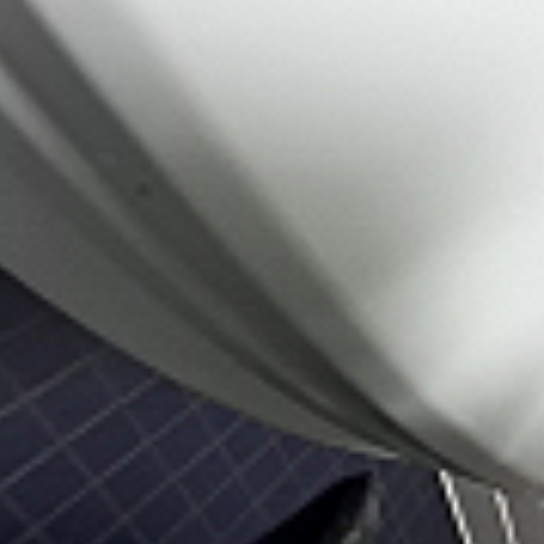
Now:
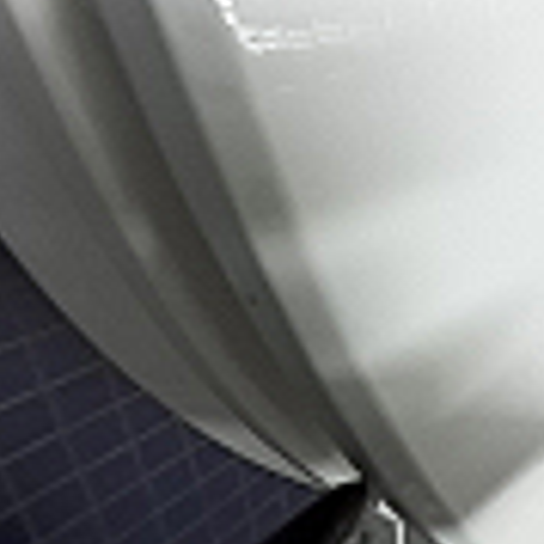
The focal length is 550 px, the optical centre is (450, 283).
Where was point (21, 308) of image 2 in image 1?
[77, 328]
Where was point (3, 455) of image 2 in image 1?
[97, 473]
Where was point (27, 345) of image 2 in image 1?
[93, 363]
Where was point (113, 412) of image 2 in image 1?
[191, 415]
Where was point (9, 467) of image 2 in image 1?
[105, 484]
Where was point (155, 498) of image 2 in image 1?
[251, 490]
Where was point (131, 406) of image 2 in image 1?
[207, 406]
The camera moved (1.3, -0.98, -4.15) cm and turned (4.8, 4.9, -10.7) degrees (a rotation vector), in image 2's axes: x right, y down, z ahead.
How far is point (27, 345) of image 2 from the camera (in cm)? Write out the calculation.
Match in image 1: (93, 363)
Lens distortion: small
Corrected for the turn = (93, 363) rotated by (-4.8, -4.9, 10.7) degrees = (4, 339)
Shift in x = 4 − 27 = -23 px
Pixels from centre = 4 − 450 = -446 px
Depth = (focal length × move right − pixels from centre × move ahead) / shift = (550 × 1.3 − (-446) × (-4.15)) / (-23) = (715 − 1850.9) / (-23) = -1135.9 / (-23) = 49.4 cm
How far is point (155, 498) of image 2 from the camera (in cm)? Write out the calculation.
Match in image 1: (251, 490)
Lens distortion: small
Corrected for the turn = (251, 490) rotated by (-4.8, -4.9, 10.7) degrees = (146, 505)
Shift in x = 146 − 155 = -9 px, too small to triangulate
Estimated depth ≈ 63.4 cm
